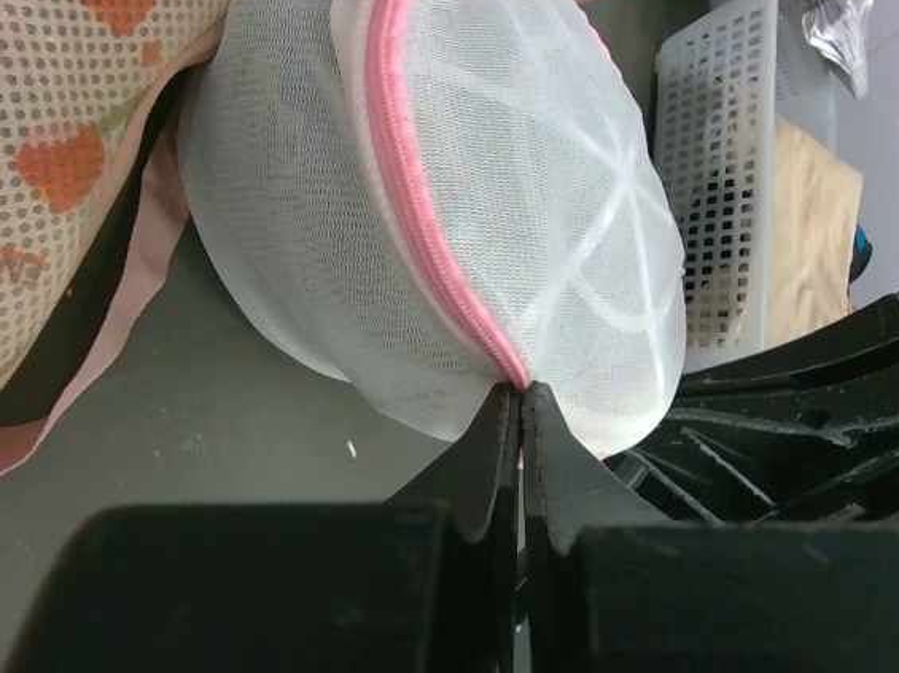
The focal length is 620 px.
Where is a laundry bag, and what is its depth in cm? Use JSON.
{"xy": [425, 196], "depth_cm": 12.6}
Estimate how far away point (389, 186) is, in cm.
12.5
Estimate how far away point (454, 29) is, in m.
0.14
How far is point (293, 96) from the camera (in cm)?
14.1
